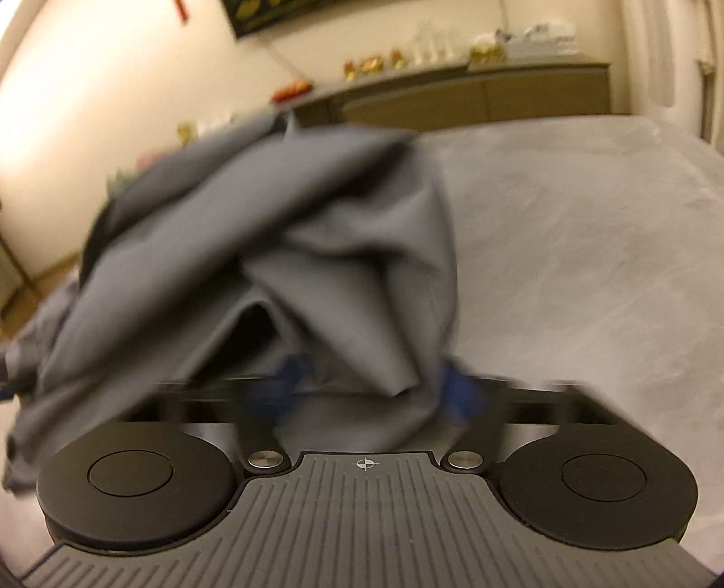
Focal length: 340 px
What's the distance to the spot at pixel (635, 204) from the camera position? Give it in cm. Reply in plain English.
The z-distance from the camera to the spot at pixel (635, 204) is 24.7 cm.

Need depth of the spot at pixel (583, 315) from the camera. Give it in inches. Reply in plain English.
Relative to the camera, the spot at pixel (583, 315) sits at a depth of 7.5 in.

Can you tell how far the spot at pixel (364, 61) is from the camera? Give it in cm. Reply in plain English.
The spot at pixel (364, 61) has a depth from the camera of 137.3 cm.

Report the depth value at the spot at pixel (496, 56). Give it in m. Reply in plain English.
In this image, the depth of the spot at pixel (496, 56) is roughly 1.215 m.

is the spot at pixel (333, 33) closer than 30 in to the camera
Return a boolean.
False

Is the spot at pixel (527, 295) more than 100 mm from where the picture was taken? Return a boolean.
True

